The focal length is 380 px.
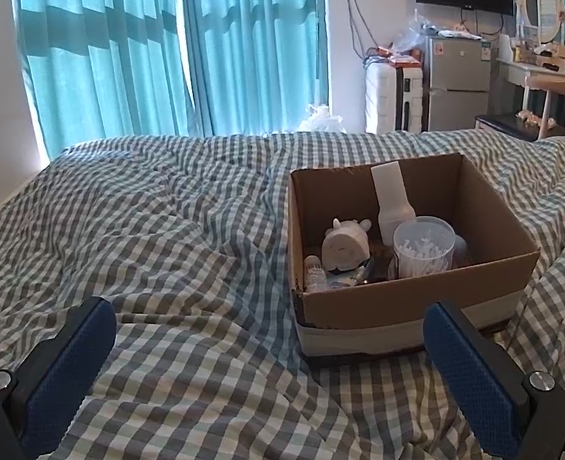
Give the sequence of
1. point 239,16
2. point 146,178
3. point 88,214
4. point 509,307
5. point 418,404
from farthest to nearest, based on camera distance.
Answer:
point 239,16 > point 146,178 > point 88,214 > point 509,307 > point 418,404

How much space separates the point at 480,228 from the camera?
1.252 ft

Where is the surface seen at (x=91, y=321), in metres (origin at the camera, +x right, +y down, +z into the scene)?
(-0.052, 0.026, 0.092)

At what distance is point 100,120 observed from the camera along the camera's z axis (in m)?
1.231

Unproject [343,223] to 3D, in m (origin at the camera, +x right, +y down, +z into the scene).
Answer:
(0.068, -0.006, 0.411)

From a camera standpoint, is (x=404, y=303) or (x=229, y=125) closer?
(x=404, y=303)

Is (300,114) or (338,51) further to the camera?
(300,114)

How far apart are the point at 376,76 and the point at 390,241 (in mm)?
1739

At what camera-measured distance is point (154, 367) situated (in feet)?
0.771

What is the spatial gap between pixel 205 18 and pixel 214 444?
2475 mm

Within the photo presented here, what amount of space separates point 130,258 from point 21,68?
755mm

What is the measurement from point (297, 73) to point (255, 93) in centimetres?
31.7

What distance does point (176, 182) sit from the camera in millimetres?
623

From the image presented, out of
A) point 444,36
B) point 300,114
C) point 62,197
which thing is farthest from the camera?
point 300,114

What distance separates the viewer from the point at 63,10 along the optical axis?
933mm

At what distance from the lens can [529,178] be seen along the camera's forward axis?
1.810 feet

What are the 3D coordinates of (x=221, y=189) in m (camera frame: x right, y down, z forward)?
(-0.100, -0.065, 0.605)

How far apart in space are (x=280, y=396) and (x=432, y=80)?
2.021 meters

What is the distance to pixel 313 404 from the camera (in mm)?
275

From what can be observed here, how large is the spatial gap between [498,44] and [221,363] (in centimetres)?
258.7

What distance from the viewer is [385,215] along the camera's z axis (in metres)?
0.401

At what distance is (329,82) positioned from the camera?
7.485ft

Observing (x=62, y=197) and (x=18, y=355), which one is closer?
(x=18, y=355)
